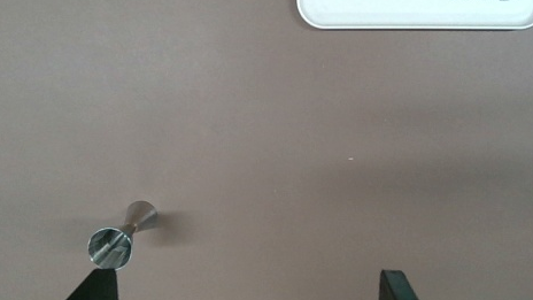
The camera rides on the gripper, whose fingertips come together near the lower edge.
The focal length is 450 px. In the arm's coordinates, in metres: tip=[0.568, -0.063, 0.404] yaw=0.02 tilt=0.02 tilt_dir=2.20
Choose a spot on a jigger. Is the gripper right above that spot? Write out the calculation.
Jigger: at (110, 244)
Where the gripper would land: (272, 153)
Error right in the image: about -0.176 m
Error up in the image: about -0.083 m
Image right, in the arm's axes = (cos(yaw), sin(yaw)) = (cos(0.02), sin(0.02)) = (1.000, 0.020)
Image up, in the arm's axes = (-sin(yaw), cos(yaw)) = (-0.020, 1.000)
Move = error right * image right + error up * image up = -0.176 * (1.000, 0.020) + (-0.083) * (-0.020, 1.000) = (-0.174, -0.087) m
Goal = tip + move = (0.568, -0.063) + (-0.174, -0.087) = (0.394, -0.150) m
Length of the move = sqrt((-0.174)^2 + (-0.087)^2) = 0.195 m
Lined up (within 0.02 m)? 0.195 >= 0.02, so no
